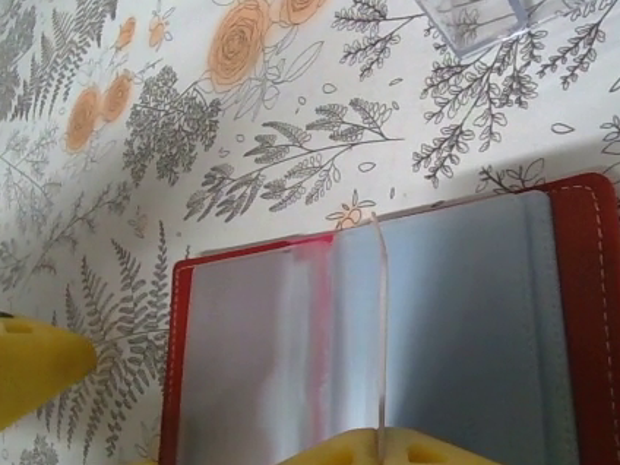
Q: dist the surface at (50, 89) to the surface at (218, 82)? Give it in millimetres. Format: JSON
A: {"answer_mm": 207}
Q: What is the Euclidean distance between the surface at (521, 274) and the surface at (386, 135)? Give it in millimetres. Format: JSON
A: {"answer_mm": 68}
Q: How far back from the lens is the surface at (50, 89)? Give it in millimetres. Format: JSON
A: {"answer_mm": 403}
Q: How much distance separates the camera from the surface at (386, 135)? Give it in millimetres. Format: JSON
A: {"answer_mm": 171}
Q: What's the depth of the surface at (429, 132) in this frame? Give it in millimetres. Format: JSON
A: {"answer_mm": 159}
Q: Please tell me the depth of the surface at (521, 274) as seen from the camera. Give it in millimetres. Format: JSON
A: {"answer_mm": 120}
